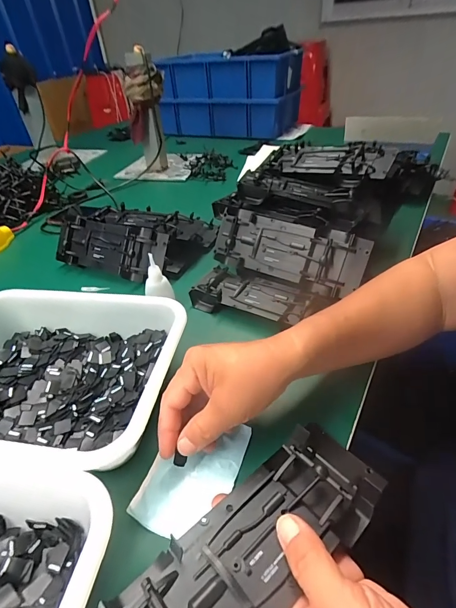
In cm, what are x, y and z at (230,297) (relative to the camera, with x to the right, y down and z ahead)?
(0.3, -0.8, 43.0)

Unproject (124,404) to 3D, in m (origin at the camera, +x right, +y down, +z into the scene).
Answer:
(-0.097, 0.094, 0.321)

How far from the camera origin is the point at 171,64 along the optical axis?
1062mm

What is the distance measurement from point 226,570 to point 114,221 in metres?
0.493

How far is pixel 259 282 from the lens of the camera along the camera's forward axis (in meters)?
0.451

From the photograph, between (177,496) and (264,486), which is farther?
(177,496)

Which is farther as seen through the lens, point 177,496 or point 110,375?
point 110,375

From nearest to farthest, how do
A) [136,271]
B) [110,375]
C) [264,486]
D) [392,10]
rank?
[264,486] → [110,375] → [136,271] → [392,10]

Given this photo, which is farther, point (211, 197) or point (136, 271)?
point (211, 197)

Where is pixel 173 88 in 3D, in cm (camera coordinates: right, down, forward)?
(-17.1, -67.9, 108.4)

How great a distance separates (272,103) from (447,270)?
0.922 m

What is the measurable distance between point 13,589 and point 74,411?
13.4 cm

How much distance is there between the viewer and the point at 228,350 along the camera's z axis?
26.2 cm

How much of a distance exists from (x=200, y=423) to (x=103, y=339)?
0.628 feet

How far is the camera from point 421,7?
1774 millimetres

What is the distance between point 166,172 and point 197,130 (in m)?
0.405

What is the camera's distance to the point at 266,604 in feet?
0.617

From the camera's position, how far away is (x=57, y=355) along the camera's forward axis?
0.371 meters

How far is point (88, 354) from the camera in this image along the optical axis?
0.378 meters

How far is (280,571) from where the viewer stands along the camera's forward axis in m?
0.201

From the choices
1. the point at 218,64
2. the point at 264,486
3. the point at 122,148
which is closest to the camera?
the point at 264,486

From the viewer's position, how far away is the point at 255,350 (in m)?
0.261
